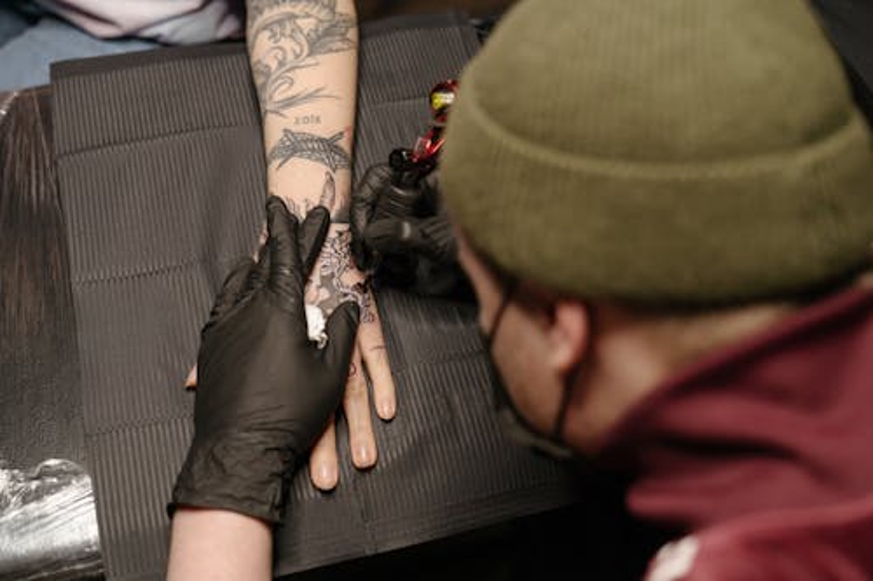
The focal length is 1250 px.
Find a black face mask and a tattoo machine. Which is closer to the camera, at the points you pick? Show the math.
Black face mask: at (512, 410), depth: about 74.2 cm
Tattoo machine: at (426, 142), depth: about 91.6 cm
Compare the depths: 74.2 < 91.6
Closer to the camera: black face mask
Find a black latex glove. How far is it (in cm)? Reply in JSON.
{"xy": [264, 375], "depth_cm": 84.2}
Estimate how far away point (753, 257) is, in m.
0.612
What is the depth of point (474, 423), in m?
0.871
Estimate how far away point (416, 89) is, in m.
1.021
